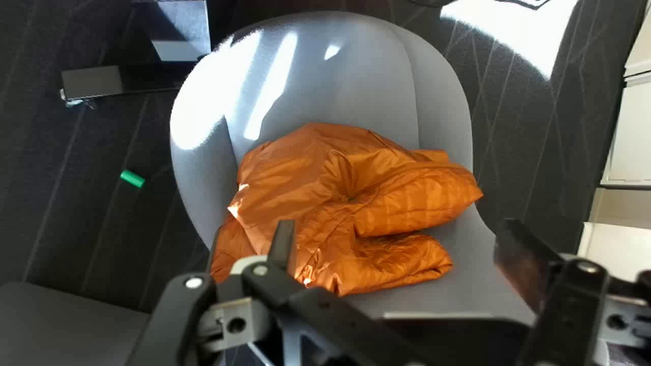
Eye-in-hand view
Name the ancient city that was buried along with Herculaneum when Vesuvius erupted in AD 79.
The city was Pompeii.
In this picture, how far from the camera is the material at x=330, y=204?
approx. 662 millimetres
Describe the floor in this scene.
The floor is dark, with thin lighter lines running across it and a bright patch of light.
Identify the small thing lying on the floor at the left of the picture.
It is a small, bright green cylindrical object.
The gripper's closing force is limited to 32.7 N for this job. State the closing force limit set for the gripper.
The gripper's closing force limit is 32.7 N.
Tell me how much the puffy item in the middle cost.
I can't tell what it cost from a photo.
